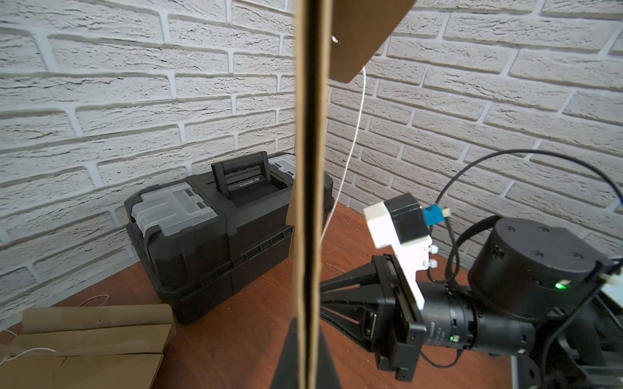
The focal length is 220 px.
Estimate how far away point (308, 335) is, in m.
0.077
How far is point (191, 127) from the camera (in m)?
0.514
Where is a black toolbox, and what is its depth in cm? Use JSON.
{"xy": [211, 234], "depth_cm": 34.4}
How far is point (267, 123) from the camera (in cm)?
69.0
